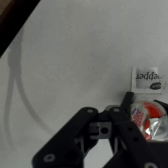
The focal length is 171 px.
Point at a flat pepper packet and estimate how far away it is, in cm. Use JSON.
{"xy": [146, 80], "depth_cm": 16.7}
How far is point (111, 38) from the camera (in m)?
0.16
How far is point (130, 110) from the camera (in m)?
0.14
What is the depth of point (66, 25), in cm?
16.4
